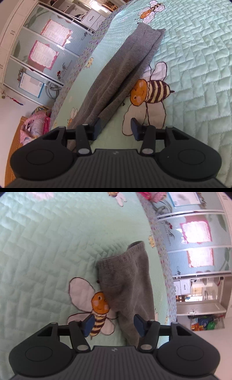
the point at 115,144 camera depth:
182 mm
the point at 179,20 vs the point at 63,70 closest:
The point at 179,20
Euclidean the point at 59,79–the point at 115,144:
2290 mm
